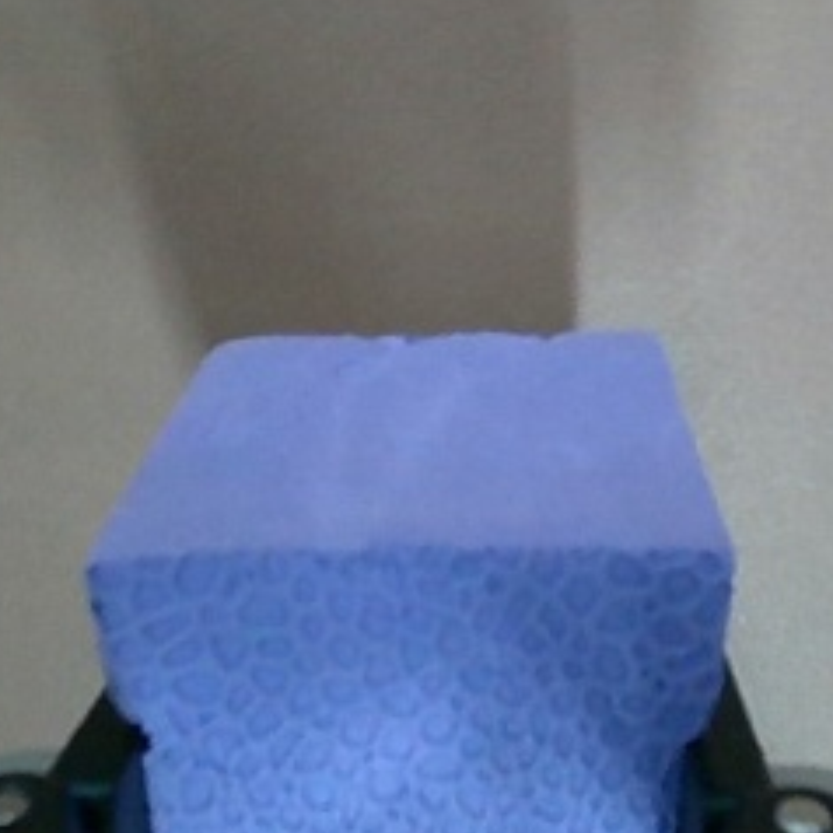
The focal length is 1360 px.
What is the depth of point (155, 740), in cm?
12.5
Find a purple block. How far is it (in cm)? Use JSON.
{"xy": [411, 579], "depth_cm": 12.2}
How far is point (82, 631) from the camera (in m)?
0.237
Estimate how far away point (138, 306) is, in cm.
22.2
